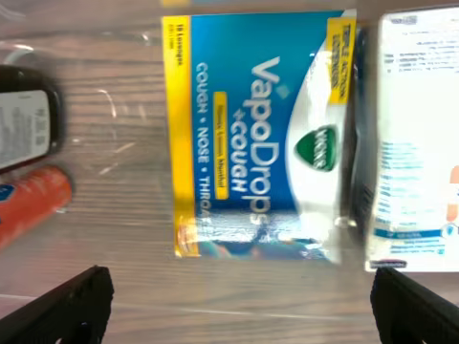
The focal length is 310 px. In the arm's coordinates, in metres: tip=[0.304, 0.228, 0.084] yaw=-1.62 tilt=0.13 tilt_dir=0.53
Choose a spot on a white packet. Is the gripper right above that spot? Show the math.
White packet: at (455, 134)
Where the gripper would land: (245, 211)
Error right in the image ≈ 0.077 m
Error up in the image ≈ 0.041 m
Image right, in the arm's axes = (cos(yaw), sin(yaw)) = (cos(-1.62), sin(-1.62)) = (-0.049, -0.999)
Image up, in the arm's axes = (-sin(yaw), cos(yaw)) = (0.999, -0.049)
Move = error right × image right + error up × image up = 0.077 × (-0.049, -0.999) + 0.041 × (0.999, -0.049) = (0.037, -0.079) m
New position = tip + move = (0.304, 0.228) + (0.037, -0.079) = (0.341, 0.149) m
Length of the move = √(0.037² + (-0.079)²) = 0.087 m
Lined up (within 0.02 m)? 0.087 ≥ 0.02, so no
